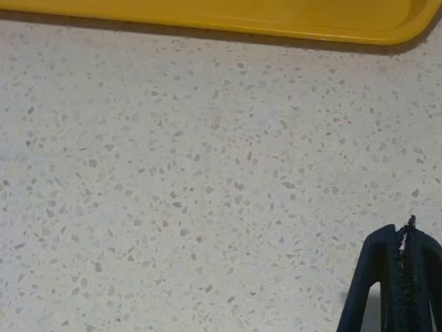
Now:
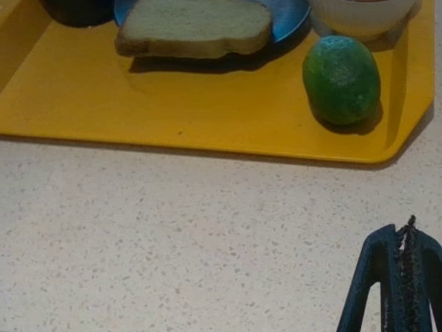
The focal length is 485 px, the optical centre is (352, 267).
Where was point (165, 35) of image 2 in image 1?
out of view
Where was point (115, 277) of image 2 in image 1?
[3, 244]
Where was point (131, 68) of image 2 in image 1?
out of view
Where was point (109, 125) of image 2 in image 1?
out of view
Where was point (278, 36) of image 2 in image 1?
out of view
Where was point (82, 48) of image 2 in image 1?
out of view
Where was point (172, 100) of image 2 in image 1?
out of view
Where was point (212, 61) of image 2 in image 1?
out of view
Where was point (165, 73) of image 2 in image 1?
out of view
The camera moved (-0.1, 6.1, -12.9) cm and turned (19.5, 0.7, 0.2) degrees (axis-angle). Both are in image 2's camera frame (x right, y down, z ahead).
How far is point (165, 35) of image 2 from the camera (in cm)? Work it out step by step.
In image 1: out of view, so can't triangulate
Depth by eye ≈ 43.2 cm
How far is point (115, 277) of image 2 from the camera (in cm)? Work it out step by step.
In image 1: (3, 244)
Lens distortion: too large to triangulate
Depth by eye ≈ 35.2 cm
